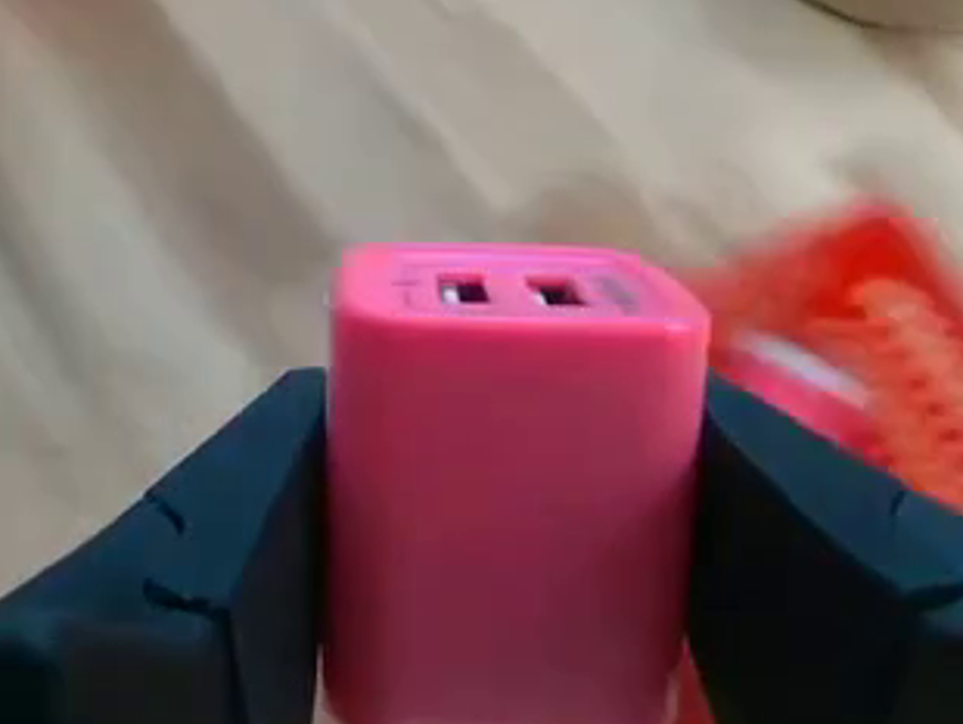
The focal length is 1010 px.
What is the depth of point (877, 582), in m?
0.062
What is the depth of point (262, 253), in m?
0.300
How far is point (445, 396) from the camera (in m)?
0.083
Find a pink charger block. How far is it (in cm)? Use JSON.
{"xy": [520, 371], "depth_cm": 8.3}
